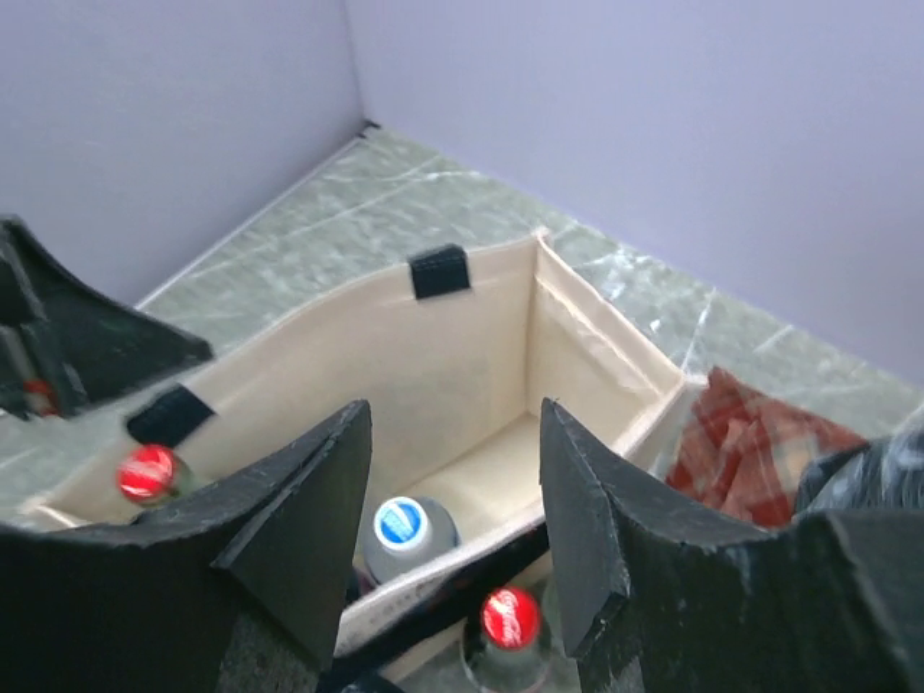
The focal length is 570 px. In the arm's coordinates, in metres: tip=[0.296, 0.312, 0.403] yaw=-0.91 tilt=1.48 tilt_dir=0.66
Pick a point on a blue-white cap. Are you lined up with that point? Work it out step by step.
Blue-white cap: pixel (402, 523)
Where the gripper would land if lowered vertically: (493, 632)
Offset right in the picture ~ -0.046 m
Offset up in the picture ~ 0.029 m
Picture right, in the arm's axes = (cos(yaw), sin(yaw)) = (cos(-0.91), sin(-0.91)) = (0.614, -0.790)
Picture up, in the arm's axes = (-sin(yaw), cos(yaw)) = (0.790, 0.614)
Move = offset right * picture right + offset up * picture up = -0.046 * (0.614, -0.790) + 0.029 * (0.790, 0.614) = (-0.005, 0.054) m
Target = tip + move = (0.296, 0.312) + (-0.005, 0.054) = (0.291, 0.366) m
Length of the move = sqrt((-0.005)**2 + 0.054**2) = 0.054 m
Lined up (within 0.02 m)? 0.054 >= 0.02, so no
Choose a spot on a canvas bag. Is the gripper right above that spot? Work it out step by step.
Canvas bag: pixel (454, 368)
Where the gripper would land if lowered vertically: (493, 632)
Offset right in the picture ~ -0.024 m
Offset up in the picture ~ 0.165 m
Picture right, in the arm's axes = (cos(yaw), sin(yaw)) = (cos(-0.91), sin(-0.91)) = (0.614, -0.790)
Picture up, in the arm's axes = (-sin(yaw), cos(yaw)) = (0.790, 0.614)
Move = offset right * picture right + offset up * picture up = -0.024 * (0.614, -0.790) + 0.165 * (0.790, 0.614) = (0.116, 0.120) m
Target = tip + move = (0.296, 0.312) + (0.116, 0.120) = (0.412, 0.432) m
Length of the move = sqrt(0.116**2 + 0.120**2) = 0.167 m
Lined up (within 0.02 m)? 0.167 >= 0.02, so no
